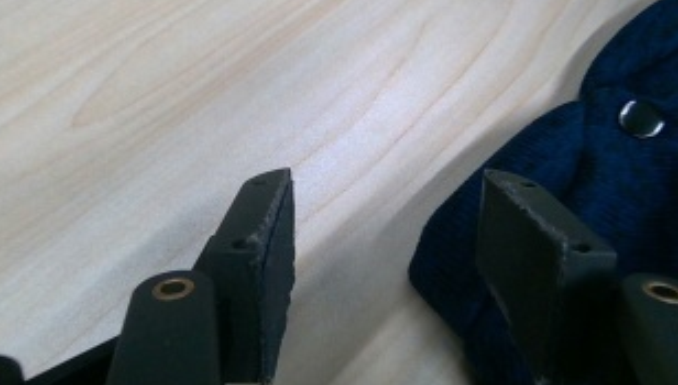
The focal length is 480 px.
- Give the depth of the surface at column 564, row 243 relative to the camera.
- About 69 mm.
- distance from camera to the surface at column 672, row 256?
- It's 108 mm away.
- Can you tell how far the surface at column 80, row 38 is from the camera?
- Roughly 150 mm from the viewpoint.
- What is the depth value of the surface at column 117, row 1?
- The camera is 157 mm from the surface at column 117, row 1.
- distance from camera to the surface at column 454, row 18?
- Estimated at 168 mm.
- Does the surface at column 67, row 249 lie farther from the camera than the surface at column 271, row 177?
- Yes.
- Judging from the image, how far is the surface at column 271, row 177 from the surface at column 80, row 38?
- roughly 97 mm
